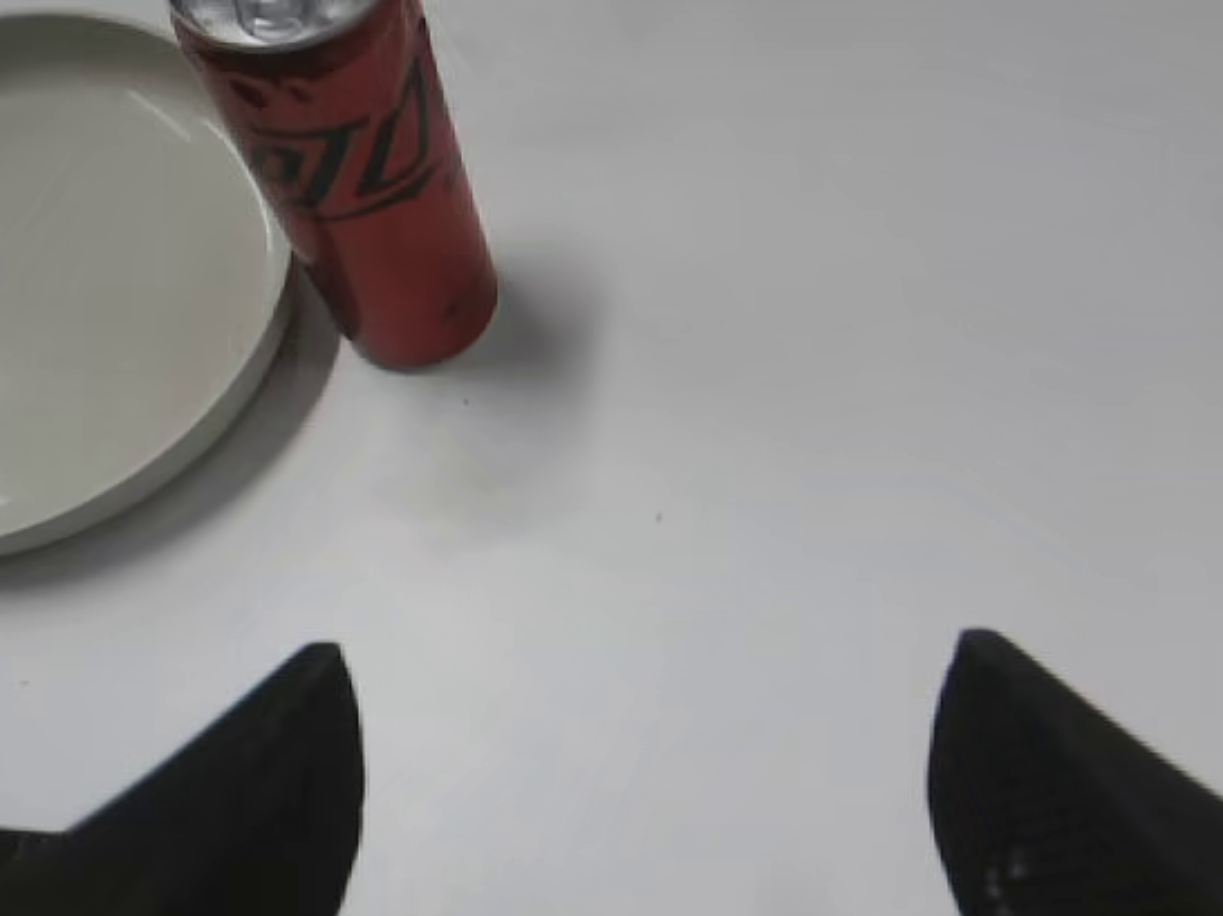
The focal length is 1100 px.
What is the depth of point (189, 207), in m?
0.392
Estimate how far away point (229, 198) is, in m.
0.391
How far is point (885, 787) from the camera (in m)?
0.312
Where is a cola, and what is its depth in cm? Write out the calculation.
Location: (352, 178)
Endpoints: (264, 193), (456, 141)
Apparent size = √((456 − 264)² + (193 − 141)²) = 199 px
True size ≈ 5.4 cm
Depth = focal length × true size ÷ apparent size = 1100 × 5.4 ÷ 199 = 29.8 cm
